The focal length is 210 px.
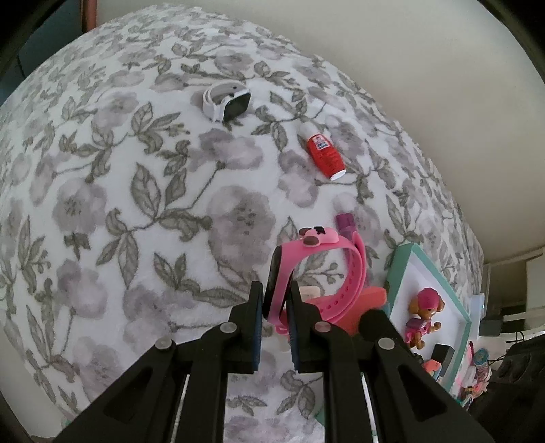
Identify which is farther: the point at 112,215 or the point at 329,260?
the point at 329,260

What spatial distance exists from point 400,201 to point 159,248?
0.985 ft

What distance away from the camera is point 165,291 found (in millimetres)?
147

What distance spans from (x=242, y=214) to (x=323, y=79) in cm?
29.5

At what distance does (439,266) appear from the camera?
0.267 meters

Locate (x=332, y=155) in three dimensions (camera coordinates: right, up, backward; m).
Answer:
(0.066, 0.085, -0.209)

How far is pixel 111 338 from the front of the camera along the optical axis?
0.120 meters

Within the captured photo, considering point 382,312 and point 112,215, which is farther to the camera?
point 112,215

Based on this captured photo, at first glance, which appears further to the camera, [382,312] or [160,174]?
[160,174]

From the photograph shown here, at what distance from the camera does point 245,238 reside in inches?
7.05

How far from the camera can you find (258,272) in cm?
17.6

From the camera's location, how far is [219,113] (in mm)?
187

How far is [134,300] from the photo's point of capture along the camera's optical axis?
136mm

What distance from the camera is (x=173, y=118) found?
183 mm

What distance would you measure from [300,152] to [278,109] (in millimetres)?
67

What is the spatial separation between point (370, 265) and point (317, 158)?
0.435ft

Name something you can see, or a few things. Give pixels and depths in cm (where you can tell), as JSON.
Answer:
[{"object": "floral blanket", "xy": [136, 204], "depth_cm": 15.4}, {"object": "red-and-white bottle", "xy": [322, 151], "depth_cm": 21.1}, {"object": "teal-rimmed white tray", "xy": [408, 258]}, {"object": "white smartwatch", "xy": [227, 100], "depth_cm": 17.4}]

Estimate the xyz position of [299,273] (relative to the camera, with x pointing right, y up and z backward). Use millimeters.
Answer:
(25, -35, -187)
